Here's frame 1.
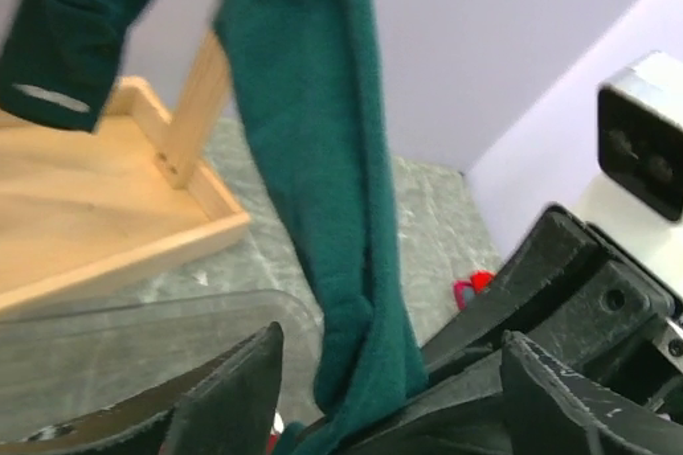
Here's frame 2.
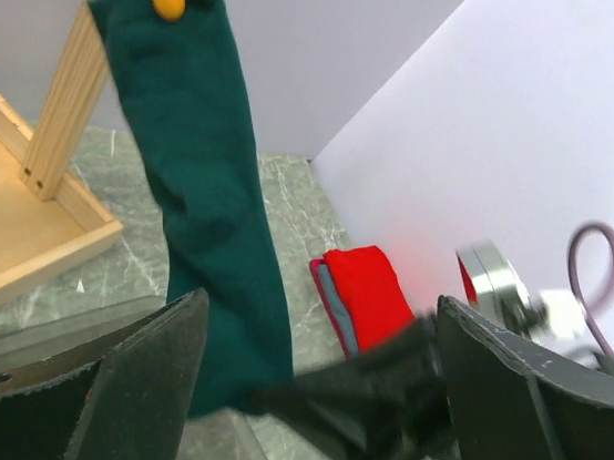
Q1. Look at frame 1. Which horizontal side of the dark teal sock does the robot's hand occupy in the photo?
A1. Right.

